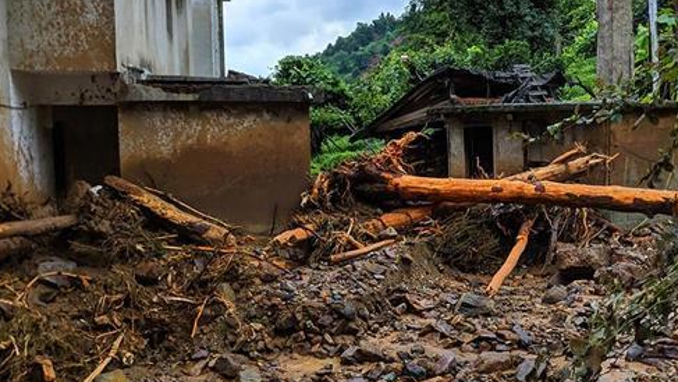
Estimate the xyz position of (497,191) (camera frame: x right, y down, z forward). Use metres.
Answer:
(2.14, 0.01, 9.99)

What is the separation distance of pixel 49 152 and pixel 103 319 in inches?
126

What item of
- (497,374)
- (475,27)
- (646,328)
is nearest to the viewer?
(646,328)

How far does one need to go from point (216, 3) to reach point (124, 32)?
1350 centimetres

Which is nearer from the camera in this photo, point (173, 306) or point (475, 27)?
point (173, 306)

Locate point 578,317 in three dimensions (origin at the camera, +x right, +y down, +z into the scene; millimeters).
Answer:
(2704, 1422, 8208)

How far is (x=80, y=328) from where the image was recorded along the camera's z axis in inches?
275

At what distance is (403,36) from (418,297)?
27999mm

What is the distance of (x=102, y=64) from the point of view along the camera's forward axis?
8.47 metres

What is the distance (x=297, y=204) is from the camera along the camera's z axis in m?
9.49

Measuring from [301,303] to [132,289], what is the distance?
1.65 m

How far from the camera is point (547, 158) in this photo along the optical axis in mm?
12529

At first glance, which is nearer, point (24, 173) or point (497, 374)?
point (497, 374)

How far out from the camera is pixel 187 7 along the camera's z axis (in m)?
17.4

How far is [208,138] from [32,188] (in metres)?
1.99

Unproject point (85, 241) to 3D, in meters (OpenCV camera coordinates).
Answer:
(-2.63, 0.54, 8.12)

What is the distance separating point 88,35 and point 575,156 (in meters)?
7.46

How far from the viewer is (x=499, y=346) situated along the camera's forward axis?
7.37m

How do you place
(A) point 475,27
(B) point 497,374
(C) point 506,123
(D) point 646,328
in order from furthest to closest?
1. (A) point 475,27
2. (C) point 506,123
3. (B) point 497,374
4. (D) point 646,328

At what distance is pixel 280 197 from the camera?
30.8 feet

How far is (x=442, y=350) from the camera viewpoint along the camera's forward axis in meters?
7.40

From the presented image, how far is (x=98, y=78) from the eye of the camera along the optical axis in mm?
8607
